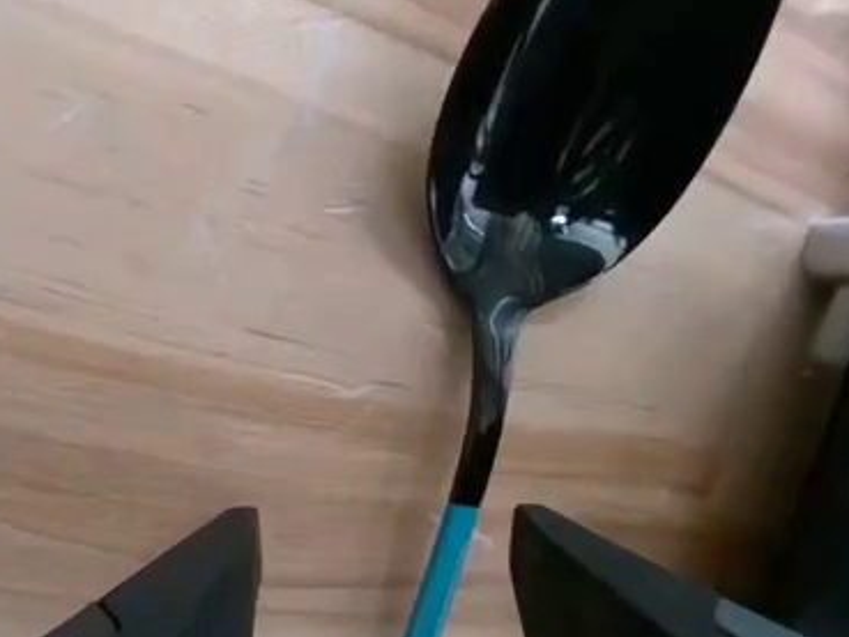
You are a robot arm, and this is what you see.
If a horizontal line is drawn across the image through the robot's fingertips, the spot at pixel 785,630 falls below it.
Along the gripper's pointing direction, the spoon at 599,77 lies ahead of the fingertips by 2.0 cm.
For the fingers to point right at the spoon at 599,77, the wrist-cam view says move up.
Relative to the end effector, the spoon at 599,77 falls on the right.
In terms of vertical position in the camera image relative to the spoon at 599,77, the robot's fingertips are further down.
